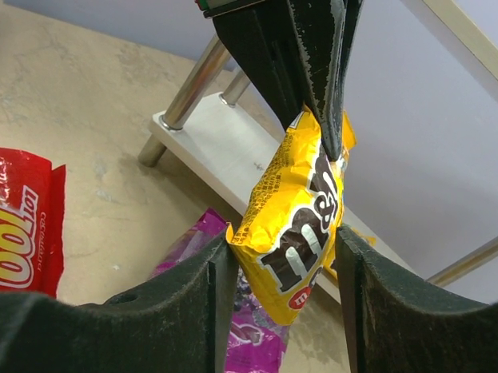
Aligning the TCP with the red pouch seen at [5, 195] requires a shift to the left.
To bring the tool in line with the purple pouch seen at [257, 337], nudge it left.
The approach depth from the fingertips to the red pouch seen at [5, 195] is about 5.6 centimeters.
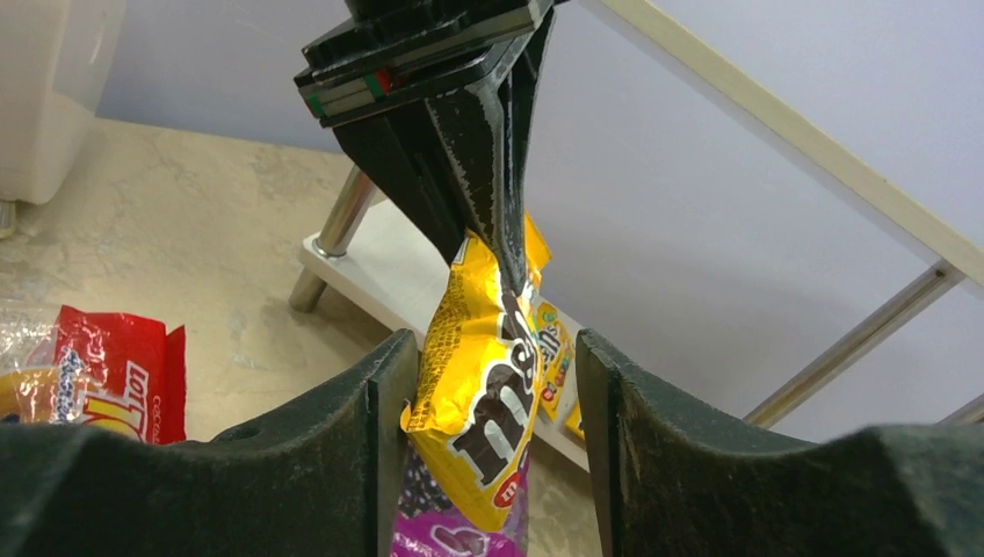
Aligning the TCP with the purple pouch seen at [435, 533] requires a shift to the left.
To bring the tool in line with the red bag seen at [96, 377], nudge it left.
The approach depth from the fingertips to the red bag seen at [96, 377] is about 2.7 centimeters.
